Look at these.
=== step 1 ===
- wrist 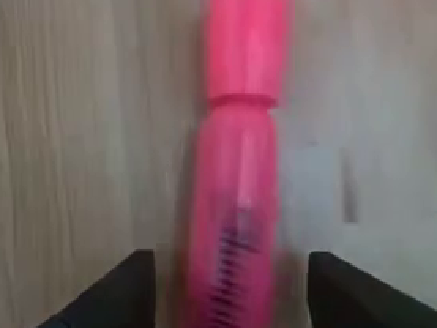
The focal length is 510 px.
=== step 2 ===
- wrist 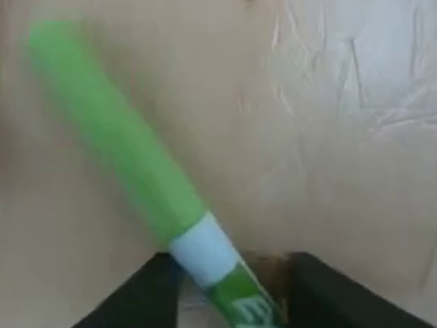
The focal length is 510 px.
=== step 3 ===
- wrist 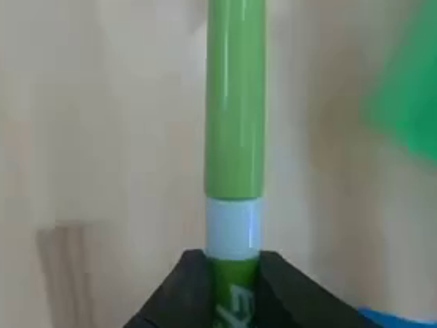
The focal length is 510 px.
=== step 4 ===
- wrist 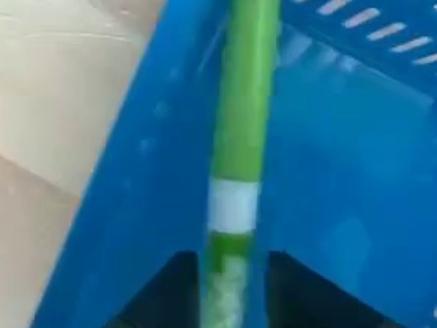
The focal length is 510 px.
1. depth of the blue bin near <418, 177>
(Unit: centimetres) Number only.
14.4
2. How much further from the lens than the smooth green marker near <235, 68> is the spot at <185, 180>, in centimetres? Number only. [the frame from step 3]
14.9
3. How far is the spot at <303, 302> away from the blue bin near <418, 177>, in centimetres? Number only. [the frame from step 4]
7.8
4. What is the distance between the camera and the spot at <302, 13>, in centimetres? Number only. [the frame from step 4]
12.5
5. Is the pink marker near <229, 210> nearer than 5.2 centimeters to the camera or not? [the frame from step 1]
no
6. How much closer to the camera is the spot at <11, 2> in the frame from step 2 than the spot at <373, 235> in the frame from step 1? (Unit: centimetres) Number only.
3.0
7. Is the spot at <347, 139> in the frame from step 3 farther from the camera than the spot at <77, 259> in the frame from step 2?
yes
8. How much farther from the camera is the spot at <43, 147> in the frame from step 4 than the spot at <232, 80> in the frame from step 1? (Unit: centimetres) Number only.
2.0
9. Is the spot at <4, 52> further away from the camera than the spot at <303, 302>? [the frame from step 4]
yes
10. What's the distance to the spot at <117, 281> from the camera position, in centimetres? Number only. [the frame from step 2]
9.9
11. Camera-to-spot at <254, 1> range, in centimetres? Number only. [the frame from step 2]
9.2
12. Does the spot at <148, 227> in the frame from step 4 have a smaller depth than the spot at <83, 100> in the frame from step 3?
yes
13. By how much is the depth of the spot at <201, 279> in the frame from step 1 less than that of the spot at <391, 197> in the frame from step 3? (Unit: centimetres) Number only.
16.7
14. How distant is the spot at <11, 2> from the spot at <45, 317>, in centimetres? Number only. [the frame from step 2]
6.0
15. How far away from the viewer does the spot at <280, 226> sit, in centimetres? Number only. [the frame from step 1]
11.6
